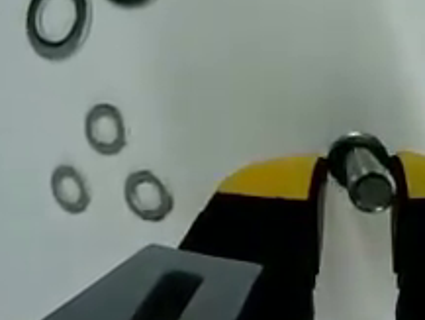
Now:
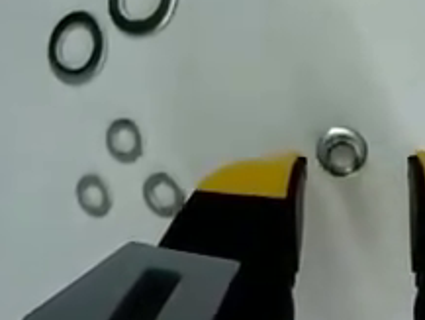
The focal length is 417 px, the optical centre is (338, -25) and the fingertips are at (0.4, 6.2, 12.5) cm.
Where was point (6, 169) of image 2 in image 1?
out of view
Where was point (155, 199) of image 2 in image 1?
[136, 199]
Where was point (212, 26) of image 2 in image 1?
out of view
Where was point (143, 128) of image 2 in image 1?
[127, 115]
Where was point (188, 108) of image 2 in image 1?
[181, 94]
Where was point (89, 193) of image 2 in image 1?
[64, 186]
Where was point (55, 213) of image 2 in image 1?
[29, 207]
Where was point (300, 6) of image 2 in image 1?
out of view
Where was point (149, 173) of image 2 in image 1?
[132, 168]
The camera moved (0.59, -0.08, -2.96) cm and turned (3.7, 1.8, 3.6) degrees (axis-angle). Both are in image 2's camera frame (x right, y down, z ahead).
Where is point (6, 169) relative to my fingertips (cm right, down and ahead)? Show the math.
In image 1: out of view, so can't triangulate
Estimated depth ≈ 14.3 cm
Right of the camera ≈ -16.8 cm
Down from the camera ≈ 9.8 cm
From the fingertips = (right, down, depth) − fingertips = (-16.8, 9.8, 14.3) − (0.4, 6.2, 12.5) = (-17.2, 3.6, 1.8) cm
Between the fingers? no
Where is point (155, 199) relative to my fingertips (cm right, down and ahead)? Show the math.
In image 1: (136, 199)
Lens distortion: significant, but it mostly cancels in the depth
Without the rotation = (136, 199) rotated by (-3.7, -1.8, -3.6) degrees = (127, 253)
Parallax in y = 253 − 199 = 54 px
Pixels from centre = 253 − (-25) = 278 px
Depth = (focal length × move down − pixels from centre × move ahead) ÷ parallax = (417 × (-0.08) − 278 × (-2.96)) ÷ 54 = (-33.36 − (-822.88)) ÷ 54 = 789.52 ÷ 54 = 14.6 cm
Right of the camera ≈ -7.8 cm
Down from the camera ≈ 9.5 cm
From the fingertips = (right, down, depth) − fingertips = (-7.8, 9.5, 14.6) − (0.4, 6.2, 12.5) = (-8.2, 3.3, 2.1) cm
Between the fingers? no
